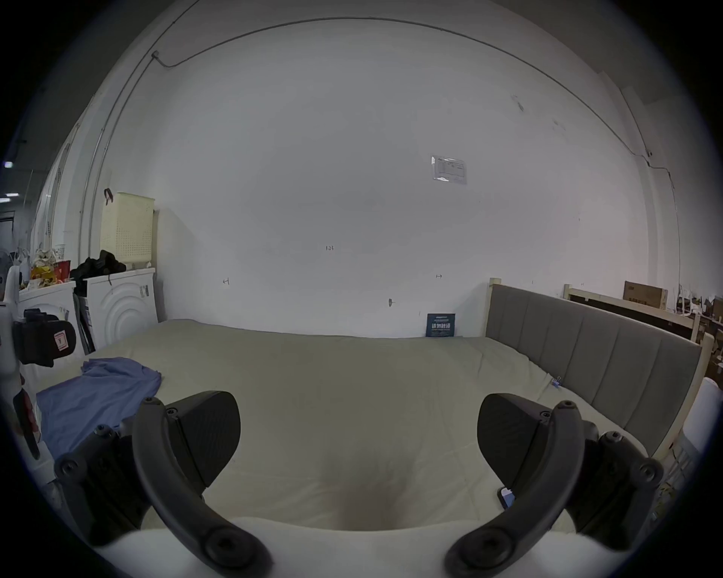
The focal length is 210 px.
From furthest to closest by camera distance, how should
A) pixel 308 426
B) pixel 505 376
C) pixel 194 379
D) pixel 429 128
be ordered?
1. pixel 429 128
2. pixel 505 376
3. pixel 194 379
4. pixel 308 426

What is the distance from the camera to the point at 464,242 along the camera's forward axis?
1.126 meters

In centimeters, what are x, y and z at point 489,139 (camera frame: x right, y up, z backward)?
(85.0, 99.8, -102.3)

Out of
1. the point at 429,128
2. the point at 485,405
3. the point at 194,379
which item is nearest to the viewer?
the point at 485,405

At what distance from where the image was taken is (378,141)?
1.037 metres

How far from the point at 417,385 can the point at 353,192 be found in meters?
0.974

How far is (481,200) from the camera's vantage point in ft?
3.582

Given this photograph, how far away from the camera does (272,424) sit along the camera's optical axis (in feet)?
1.432

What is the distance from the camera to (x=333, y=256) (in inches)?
44.31

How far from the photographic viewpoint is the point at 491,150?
3.404 ft

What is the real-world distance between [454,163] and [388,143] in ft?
1.356

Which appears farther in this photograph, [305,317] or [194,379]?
[305,317]

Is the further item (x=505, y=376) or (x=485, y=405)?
(x=505, y=376)

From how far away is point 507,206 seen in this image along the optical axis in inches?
43.11

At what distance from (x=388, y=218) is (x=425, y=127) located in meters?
0.658

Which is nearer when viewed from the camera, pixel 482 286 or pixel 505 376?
pixel 505 376

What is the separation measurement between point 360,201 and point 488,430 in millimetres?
1153

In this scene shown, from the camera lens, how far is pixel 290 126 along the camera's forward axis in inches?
39.66

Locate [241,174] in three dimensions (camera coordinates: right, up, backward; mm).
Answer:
(-727, 699, -1045)

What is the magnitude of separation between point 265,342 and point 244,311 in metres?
0.343

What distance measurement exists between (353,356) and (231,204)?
1.105m

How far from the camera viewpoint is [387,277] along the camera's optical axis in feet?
3.760

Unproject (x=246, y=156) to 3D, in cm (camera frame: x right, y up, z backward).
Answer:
(-70.7, 81.8, -102.9)
